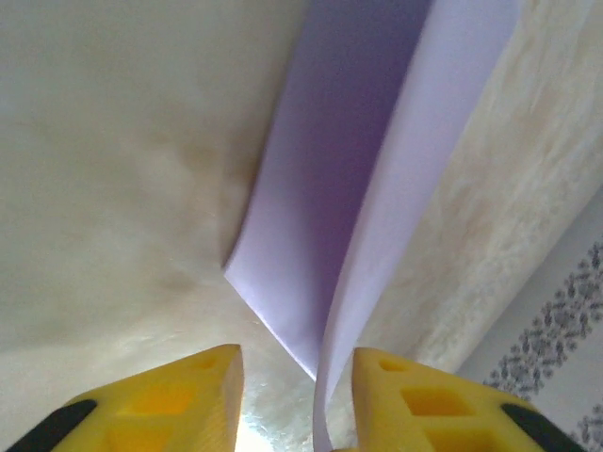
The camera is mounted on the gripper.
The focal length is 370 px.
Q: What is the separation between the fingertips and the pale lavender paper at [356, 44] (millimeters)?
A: Close to 80 mm.
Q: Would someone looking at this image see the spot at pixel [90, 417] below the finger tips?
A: Yes.
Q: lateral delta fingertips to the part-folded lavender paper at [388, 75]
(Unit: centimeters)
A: For the part-folded lavender paper at [388, 75]: 2.4 cm to the right.
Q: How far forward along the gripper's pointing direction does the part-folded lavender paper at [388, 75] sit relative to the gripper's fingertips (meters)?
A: Approx. 0.039 m.
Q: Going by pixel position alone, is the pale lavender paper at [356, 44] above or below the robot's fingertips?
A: In the picture, the pale lavender paper at [356, 44] is above the robot's fingertips.
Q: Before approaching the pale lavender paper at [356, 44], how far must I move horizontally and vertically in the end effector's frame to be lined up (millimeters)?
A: Aligning the claw with the pale lavender paper at [356, 44] in the end effector's frame takes 14 mm to the right and 73 mm up.
